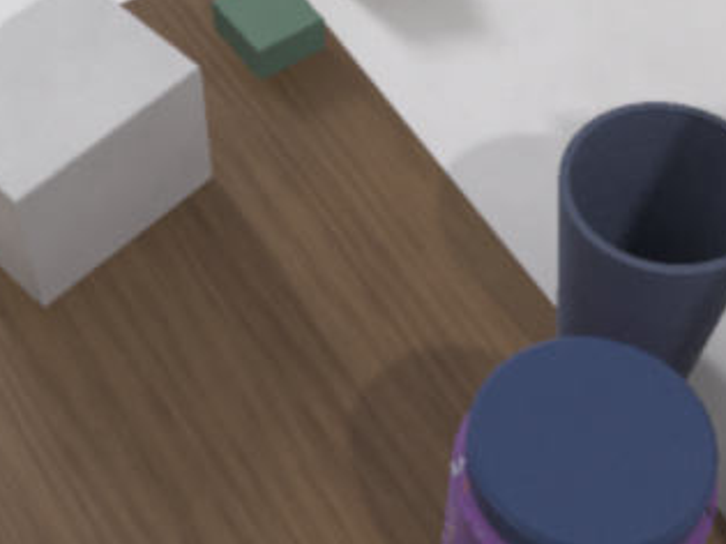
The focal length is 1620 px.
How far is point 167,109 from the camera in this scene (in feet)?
1.881

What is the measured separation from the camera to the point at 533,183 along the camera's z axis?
2.064 ft

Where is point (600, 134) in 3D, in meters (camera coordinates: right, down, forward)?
(0.075, -0.043, 0.517)

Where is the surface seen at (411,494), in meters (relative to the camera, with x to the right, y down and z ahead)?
(0.016, 0.075, 0.553)

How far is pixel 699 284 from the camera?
0.488m

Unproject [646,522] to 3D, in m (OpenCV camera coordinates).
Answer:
(0.075, 0.066, 0.440)

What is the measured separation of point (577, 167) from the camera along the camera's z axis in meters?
0.516

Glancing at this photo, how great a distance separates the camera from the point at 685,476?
44.8cm

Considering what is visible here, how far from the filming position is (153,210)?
60.9cm

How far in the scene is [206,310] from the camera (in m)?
0.593

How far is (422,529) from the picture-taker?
546mm

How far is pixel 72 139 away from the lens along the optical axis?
55.4cm
